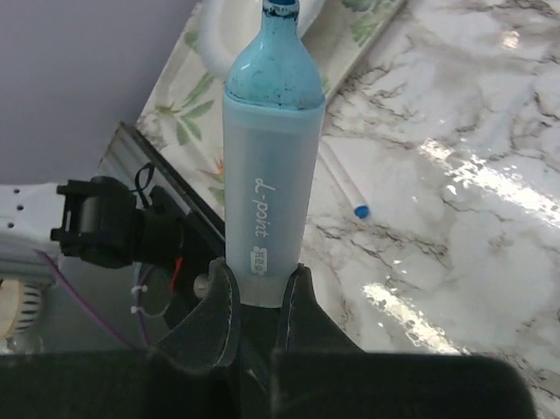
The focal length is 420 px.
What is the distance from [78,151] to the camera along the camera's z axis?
0.695 metres

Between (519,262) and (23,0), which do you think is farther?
(23,0)

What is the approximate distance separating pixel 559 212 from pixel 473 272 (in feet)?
0.223

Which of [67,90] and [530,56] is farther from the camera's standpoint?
[67,90]

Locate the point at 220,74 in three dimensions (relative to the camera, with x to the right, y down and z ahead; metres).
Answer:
(-0.067, -0.153, 0.477)

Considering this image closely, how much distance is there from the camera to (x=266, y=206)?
11.0 centimetres

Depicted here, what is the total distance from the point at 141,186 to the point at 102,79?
18.9 cm

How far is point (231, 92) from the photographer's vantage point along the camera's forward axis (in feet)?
0.321

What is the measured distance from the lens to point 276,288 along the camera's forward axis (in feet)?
0.399

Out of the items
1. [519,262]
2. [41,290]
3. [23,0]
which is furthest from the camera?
[41,290]

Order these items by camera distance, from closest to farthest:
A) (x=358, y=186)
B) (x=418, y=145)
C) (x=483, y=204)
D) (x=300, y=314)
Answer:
(x=300, y=314) < (x=483, y=204) < (x=418, y=145) < (x=358, y=186)

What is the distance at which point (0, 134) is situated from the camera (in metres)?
0.615

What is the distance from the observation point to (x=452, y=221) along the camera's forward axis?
0.314m

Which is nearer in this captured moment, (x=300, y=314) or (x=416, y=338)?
(x=300, y=314)

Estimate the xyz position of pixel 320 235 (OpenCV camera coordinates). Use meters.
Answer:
(0.038, 0.025, 0.391)

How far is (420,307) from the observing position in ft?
1.033

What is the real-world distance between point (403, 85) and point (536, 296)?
205 millimetres

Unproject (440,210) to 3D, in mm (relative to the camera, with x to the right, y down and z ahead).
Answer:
(126, 1, 322)

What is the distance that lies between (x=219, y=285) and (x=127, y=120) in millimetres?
667

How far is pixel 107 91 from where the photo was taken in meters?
0.670

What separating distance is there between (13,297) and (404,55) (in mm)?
729

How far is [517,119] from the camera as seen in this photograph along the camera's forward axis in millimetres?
300

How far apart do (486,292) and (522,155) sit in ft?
0.333
